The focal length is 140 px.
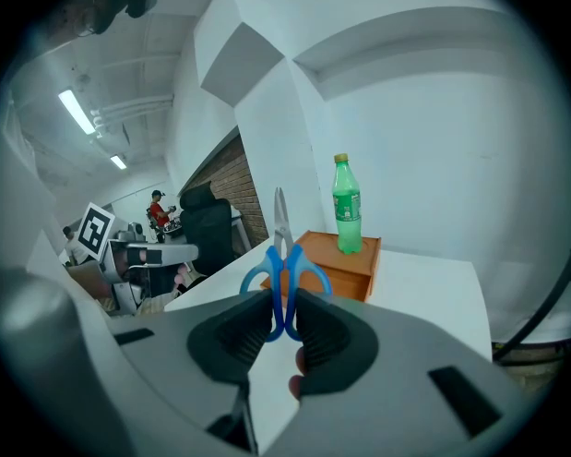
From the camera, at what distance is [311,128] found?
1.324 ft

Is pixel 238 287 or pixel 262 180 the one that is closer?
pixel 238 287

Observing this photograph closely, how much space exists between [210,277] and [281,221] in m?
0.492

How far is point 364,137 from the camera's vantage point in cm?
41.8

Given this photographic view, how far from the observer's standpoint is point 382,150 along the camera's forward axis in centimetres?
40.1

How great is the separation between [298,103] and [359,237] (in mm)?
459

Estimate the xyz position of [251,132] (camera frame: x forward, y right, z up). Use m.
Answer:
(0.563, -0.161, 0.451)

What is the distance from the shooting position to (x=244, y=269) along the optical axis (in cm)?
50.0

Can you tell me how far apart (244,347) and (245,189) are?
3.871ft

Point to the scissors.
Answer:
[286,275]

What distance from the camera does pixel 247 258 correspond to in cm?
56.3

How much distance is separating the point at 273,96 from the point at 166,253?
1.959 ft

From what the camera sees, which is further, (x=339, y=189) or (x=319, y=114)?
(x=319, y=114)

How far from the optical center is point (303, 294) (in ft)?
0.324

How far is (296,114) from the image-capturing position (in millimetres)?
389

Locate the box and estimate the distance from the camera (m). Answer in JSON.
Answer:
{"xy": [345, 265], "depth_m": 0.304}

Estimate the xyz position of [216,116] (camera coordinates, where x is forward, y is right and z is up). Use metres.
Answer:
(0.760, -0.492, 0.790)

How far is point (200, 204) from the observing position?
87.8cm

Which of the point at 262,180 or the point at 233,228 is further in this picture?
the point at 233,228
